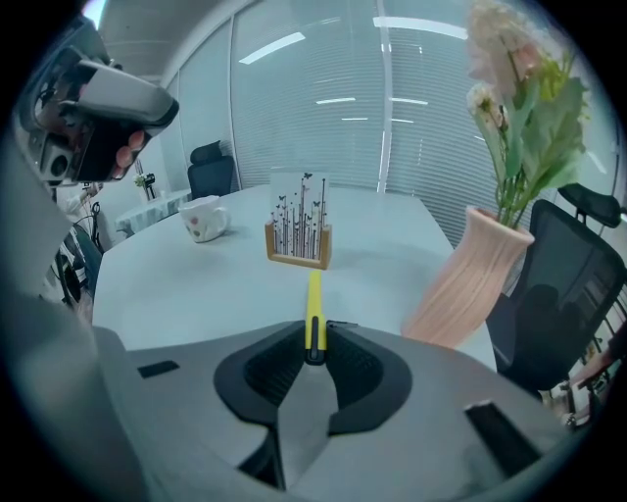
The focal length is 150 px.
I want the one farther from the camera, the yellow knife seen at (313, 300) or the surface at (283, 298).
The surface at (283, 298).
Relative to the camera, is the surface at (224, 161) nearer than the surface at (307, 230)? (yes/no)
No.
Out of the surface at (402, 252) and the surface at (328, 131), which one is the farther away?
The surface at (328, 131).
